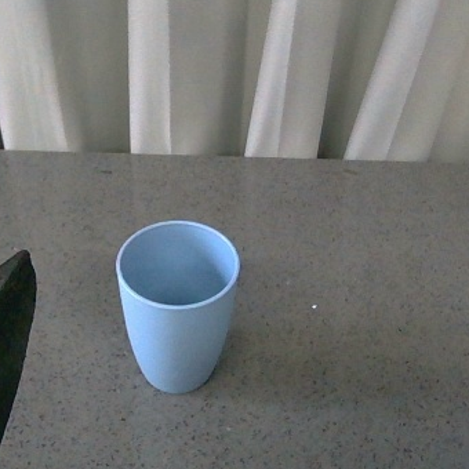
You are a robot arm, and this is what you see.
**Question:** Could you tell me how long the blue cup is in the real world? Answer in a sentence.
**Answer:** It measures roughly 11.7 cm.

**Question:** Would a 10 cm slot accommodate the blue cup widthwise? Yes or no?
**Answer:** Yes.

**Question:** What is the depth value of the blue cup? Answer in a sentence.
**Answer:** The blue cup sits about 39.7 cm away.

